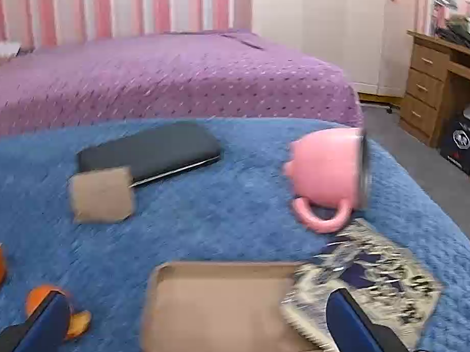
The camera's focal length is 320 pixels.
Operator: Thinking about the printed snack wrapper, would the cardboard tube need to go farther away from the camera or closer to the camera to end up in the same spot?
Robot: closer
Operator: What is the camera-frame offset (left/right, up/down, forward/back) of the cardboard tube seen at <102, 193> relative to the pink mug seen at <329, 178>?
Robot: left by 19.7 centimeters, down by 1.3 centimeters and forward by 1.8 centimeters
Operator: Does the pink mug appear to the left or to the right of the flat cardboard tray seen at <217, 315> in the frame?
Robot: right
